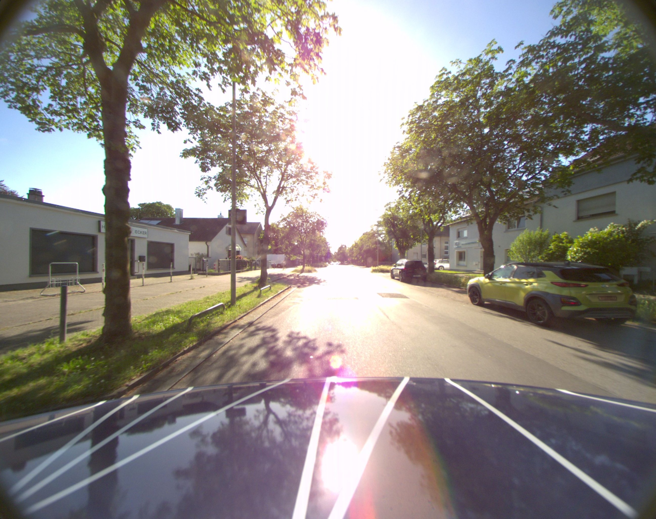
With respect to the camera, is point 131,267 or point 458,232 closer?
point 131,267

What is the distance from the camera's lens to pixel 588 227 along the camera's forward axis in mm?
14596

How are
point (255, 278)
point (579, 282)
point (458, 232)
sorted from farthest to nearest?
point (458, 232) → point (255, 278) → point (579, 282)

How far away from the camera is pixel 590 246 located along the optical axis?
12147 mm

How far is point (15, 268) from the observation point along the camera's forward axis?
8673 mm

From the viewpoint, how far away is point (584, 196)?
48.6ft

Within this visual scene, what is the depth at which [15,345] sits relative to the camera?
410 cm

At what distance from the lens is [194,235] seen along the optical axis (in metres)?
23.3

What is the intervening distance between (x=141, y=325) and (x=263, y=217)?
10.0 m

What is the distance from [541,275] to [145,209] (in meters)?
76.3

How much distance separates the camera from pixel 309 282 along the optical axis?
54.5 ft

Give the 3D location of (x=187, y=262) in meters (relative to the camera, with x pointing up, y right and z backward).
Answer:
(-0.03, -11.67, -18.99)

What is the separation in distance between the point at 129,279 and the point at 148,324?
35.9 feet

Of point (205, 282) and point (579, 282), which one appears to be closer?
point (579, 282)

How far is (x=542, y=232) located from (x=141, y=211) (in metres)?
78.2

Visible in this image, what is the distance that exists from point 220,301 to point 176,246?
1244 centimetres

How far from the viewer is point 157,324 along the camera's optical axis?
17.5 ft

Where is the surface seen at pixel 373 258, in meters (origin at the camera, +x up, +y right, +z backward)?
(0.96, 10.46, -54.89)

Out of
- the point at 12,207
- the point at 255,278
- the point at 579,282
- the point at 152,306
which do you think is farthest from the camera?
the point at 255,278

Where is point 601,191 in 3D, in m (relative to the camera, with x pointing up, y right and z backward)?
(4.22, 16.47, -13.91)

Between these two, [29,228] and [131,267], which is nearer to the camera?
[29,228]

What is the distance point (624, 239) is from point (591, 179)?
15.1 feet

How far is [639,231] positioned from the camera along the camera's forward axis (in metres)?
11.8
